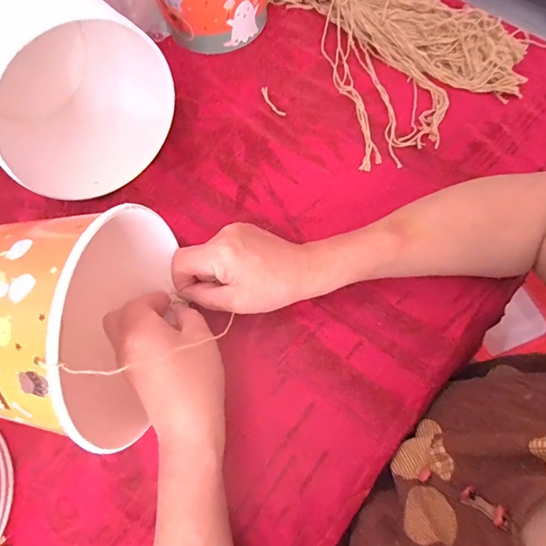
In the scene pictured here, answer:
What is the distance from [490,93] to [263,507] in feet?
1.550

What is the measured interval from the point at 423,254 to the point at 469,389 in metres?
0.117

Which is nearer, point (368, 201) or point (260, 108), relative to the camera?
point (368, 201)

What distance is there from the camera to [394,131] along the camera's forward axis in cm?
40.7

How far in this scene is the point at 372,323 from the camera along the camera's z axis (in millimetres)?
340

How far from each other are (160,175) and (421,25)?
1.104ft

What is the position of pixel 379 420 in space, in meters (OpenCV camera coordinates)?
(0.088, 0.122, 0.311)

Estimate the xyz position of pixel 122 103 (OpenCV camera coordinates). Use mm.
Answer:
(-161, -182, 404)

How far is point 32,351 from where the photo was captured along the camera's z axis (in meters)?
0.196

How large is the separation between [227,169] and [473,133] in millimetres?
266

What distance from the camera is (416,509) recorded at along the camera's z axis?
9.87 inches

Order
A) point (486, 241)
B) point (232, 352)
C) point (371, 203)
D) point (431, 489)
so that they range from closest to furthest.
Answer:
point (431, 489)
point (486, 241)
point (232, 352)
point (371, 203)

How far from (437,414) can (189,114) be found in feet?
1.273

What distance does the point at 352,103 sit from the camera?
421mm

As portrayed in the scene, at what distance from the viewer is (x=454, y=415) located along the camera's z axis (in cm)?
29.5

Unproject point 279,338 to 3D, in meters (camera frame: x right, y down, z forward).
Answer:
(0.005, 0.059, 0.340)

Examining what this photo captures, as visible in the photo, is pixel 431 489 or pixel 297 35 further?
pixel 297 35

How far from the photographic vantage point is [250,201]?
386 millimetres

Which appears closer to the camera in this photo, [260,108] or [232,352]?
[232,352]

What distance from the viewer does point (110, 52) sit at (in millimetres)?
404

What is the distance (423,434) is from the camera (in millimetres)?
302

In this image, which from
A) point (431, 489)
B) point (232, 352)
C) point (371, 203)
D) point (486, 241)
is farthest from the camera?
point (371, 203)

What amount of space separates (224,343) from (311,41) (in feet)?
1.229
